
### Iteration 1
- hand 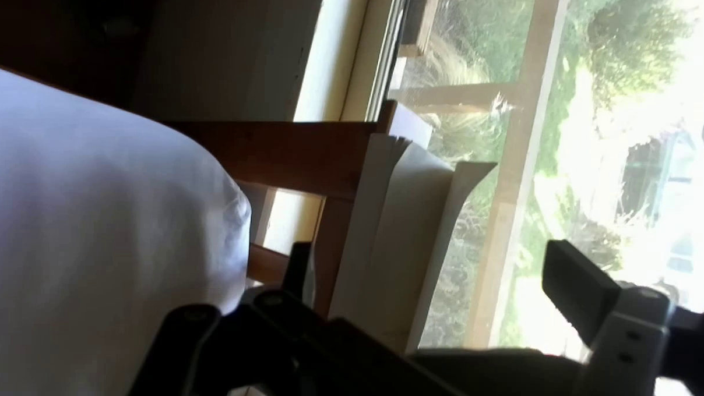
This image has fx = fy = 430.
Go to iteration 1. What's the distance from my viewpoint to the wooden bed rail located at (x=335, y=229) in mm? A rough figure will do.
roughly 393 mm

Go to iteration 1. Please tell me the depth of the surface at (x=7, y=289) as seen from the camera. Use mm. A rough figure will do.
roughly 266 mm


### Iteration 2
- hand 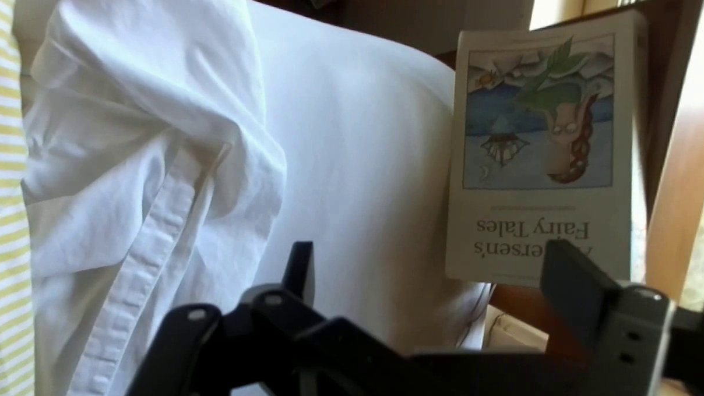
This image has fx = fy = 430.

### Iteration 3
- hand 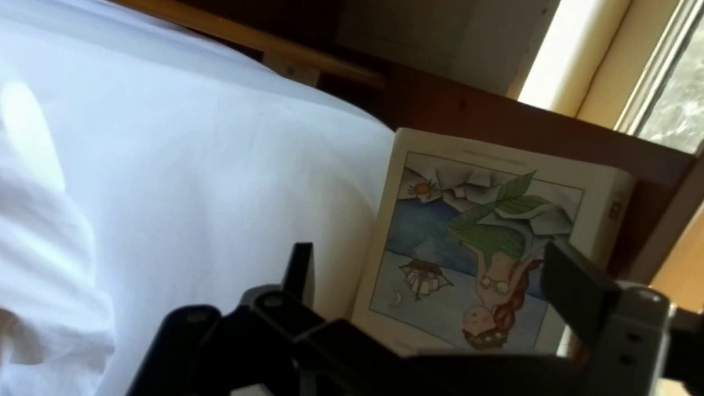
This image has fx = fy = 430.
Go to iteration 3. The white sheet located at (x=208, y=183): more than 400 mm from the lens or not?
nope

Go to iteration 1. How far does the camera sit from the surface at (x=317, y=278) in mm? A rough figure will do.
roughly 397 mm

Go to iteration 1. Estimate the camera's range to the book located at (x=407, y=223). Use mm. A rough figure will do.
roughly 348 mm

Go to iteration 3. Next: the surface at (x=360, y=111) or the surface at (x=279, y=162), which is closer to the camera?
the surface at (x=279, y=162)

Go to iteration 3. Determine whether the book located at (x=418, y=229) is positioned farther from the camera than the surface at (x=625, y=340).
yep

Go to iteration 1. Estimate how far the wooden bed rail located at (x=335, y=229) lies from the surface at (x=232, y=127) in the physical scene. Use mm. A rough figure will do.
roughly 228 mm

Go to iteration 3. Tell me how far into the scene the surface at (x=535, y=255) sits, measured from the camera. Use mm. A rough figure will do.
roughly 240 mm

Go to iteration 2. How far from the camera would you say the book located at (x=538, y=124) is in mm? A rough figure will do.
roughly 326 mm

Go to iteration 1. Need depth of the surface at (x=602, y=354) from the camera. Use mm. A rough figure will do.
roughly 86 mm

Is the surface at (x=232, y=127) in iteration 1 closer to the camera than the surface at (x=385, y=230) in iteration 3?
nope

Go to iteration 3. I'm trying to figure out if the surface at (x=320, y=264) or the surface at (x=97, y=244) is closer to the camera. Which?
the surface at (x=97, y=244)

